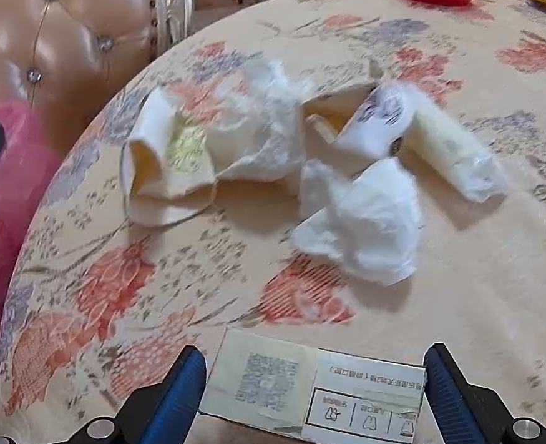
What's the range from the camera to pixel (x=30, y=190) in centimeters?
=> Roughly 25.6 cm from the viewpoint.
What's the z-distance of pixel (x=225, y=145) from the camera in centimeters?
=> About 21.6 cm from the camera.
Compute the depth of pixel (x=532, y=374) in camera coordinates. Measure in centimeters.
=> It's about 12.3 cm away.
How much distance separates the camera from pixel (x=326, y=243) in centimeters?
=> I'd estimate 17.3 cm.
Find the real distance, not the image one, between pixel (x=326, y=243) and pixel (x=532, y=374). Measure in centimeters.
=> About 10.9 cm apart.
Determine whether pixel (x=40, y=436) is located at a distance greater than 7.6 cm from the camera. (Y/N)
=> Y
